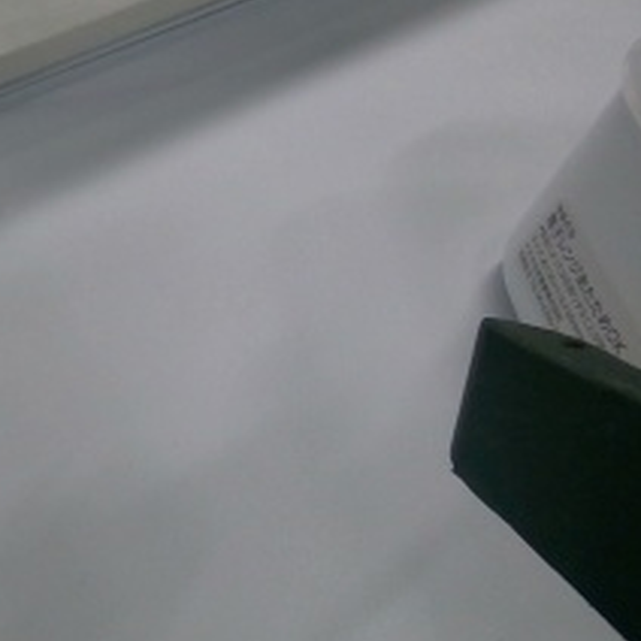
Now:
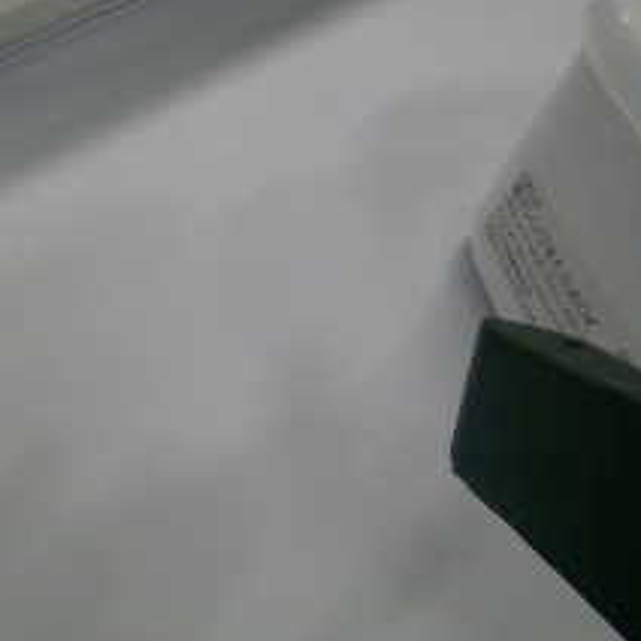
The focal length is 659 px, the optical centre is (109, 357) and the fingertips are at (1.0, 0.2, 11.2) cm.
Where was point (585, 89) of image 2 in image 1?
[621, 128]
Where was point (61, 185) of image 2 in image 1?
[112, 198]
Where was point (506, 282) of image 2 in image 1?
[537, 307]
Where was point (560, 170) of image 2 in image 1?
[595, 204]
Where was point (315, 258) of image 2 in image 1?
[351, 278]
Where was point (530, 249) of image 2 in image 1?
[563, 277]
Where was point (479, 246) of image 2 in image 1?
[511, 272]
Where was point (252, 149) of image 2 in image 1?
[296, 172]
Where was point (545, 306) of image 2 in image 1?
[575, 331]
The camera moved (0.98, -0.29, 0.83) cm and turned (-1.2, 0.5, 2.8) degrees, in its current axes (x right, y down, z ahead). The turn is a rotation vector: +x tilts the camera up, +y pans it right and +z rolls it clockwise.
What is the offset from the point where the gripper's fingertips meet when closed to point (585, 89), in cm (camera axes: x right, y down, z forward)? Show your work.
Match in image 1: (621, 128)
Lens distortion: small
Corrected for the turn = (621, 128) rotated by (1.2, -0.5, -2.8) degrees = (604, 89)
Shift in x = 604 − 585 = 19 px
Pixels from centre = 604 − 109 = 495 px
Depth = (focal length × move right − pixels from centre × move ahead) / shift = (659 × 0.98 − 495 × 0.83) / 19 = (645.82 − 410.85) / 19 = 234.97 / 19 = 12.4 cm
Right of the camera ≈ 9.1 cm
Down from the camera ≈ -5.1 cm
Offset = (right, down, depth) − fingertips = (9.1, -5.1, 12.4) − (1.0, 0.2, 11.2) = (8.1, -5.3, 1.2) cm
If I closed now, would that point be between the fingertips? no
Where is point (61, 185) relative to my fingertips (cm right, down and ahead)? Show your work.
Match in image 1: (112, 198)
Lens distortion: small
Corrected for the turn = (112, 198) rotated by (1.2, -0.5, -2.8) degrees = (98, 183)
Shift in x = 98 − 61 = 37 px
Pixels from centre = 98 − 109 = -11 px
Depth = (focal length × move right − pixels from centre × move ahead) / shift = (659 × 0.98 − (-11) × 0.83) / 37 = (645.82 − (-9.13)) / 37 = 654.95 / 37 = 17.7 cm
Right of the camera = (x − centre x) × depth / focal length = (61 − 109) × 17.7 / 659 = -1.3 cm
Down from the camera = (y − centre y) × depth / focal length = (185 − 357) × 17.7 / 659 = -4.6 cm
Offset = (right, down, depth) − fingertips = (-1.3, -4.6, 17.7) − (1.0, 0.2, 11.2) = (-2.3, -4.8, 6.5) cm
If I closed now, would that point be between the fingertips? no
